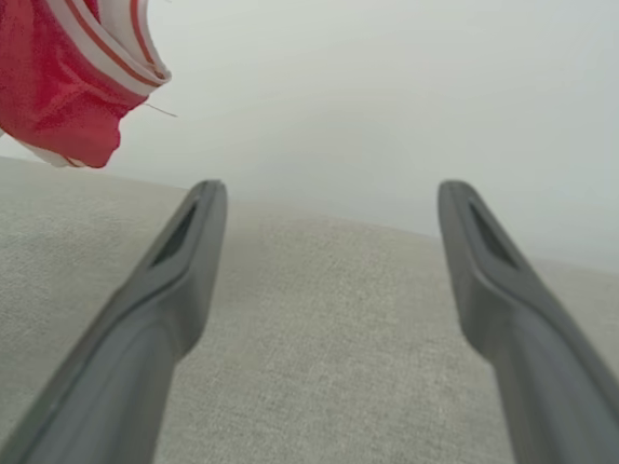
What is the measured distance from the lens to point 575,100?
1.710ft

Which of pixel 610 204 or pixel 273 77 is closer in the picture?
pixel 610 204

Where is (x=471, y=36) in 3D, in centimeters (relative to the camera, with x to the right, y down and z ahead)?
(17.1, -20.6, 52.9)

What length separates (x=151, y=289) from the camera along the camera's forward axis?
0.082 metres

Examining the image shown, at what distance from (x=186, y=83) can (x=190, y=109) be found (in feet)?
0.116

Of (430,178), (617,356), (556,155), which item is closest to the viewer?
(617,356)

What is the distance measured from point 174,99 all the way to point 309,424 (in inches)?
21.10

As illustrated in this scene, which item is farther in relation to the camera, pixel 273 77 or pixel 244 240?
pixel 273 77

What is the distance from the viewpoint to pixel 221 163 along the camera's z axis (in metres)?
0.714

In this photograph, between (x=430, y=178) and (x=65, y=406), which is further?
(x=430, y=178)

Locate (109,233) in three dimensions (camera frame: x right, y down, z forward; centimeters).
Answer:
(-16.1, 0.0, 43.1)

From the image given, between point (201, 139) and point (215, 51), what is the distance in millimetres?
125

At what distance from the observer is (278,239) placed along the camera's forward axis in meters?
0.430

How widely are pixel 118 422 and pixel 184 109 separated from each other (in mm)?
675

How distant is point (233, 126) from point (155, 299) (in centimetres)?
62.3

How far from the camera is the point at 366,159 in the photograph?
2.078 ft

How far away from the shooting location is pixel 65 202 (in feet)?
1.594

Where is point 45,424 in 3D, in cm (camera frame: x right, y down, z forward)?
(-3.1, 2.2, 6.5)

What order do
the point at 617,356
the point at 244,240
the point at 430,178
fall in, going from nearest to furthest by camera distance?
the point at 617,356 < the point at 244,240 < the point at 430,178

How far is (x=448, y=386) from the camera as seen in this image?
29.3 cm

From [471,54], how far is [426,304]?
0.312 meters

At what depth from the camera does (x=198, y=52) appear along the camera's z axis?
0.653 meters

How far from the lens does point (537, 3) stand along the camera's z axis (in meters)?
0.493
